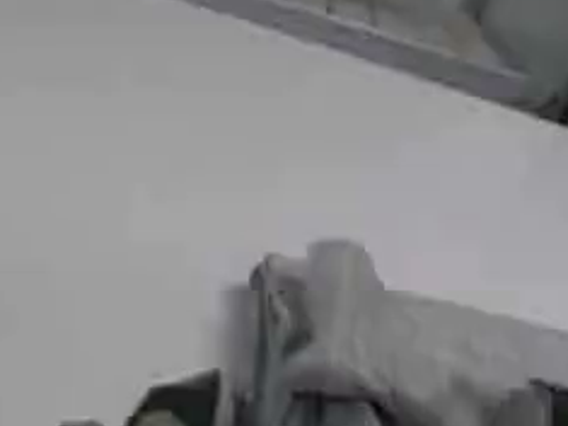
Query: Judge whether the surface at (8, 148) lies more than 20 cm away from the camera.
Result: yep
